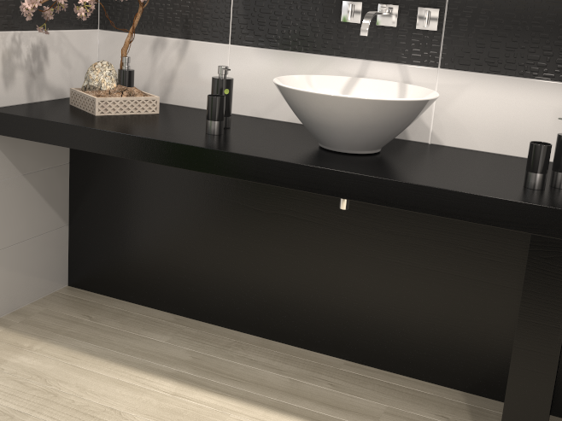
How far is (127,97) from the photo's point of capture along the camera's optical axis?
9.42ft

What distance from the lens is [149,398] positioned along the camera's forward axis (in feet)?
8.43

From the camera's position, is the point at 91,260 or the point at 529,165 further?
the point at 91,260

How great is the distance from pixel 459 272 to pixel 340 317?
1.65ft

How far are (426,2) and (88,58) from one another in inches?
57.8

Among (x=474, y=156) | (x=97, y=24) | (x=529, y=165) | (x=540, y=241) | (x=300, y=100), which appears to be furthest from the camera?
(x=97, y=24)

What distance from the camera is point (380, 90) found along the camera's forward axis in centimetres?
274

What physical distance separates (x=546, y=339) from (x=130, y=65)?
2.04 metres

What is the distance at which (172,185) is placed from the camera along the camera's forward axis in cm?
307

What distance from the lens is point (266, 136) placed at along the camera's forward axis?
106 inches

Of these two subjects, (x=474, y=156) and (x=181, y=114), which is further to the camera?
(x=181, y=114)

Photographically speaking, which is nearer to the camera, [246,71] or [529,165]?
[529,165]

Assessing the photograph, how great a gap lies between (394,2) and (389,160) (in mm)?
657

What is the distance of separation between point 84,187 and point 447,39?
163 cm

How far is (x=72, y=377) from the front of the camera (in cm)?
266

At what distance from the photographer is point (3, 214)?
117 inches

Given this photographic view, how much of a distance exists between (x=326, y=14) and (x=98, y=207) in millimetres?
1270

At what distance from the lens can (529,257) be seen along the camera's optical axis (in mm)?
2077

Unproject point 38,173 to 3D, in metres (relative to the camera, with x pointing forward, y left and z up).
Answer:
(3.10, 0.98, 0.15)

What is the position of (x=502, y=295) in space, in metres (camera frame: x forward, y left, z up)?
(2.61, -0.77, -0.29)

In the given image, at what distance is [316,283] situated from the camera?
9.52 feet

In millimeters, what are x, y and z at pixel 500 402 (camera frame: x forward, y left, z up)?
(2703, -776, -679)

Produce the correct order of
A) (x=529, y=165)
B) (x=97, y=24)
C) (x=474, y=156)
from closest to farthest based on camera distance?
(x=529, y=165) < (x=474, y=156) < (x=97, y=24)
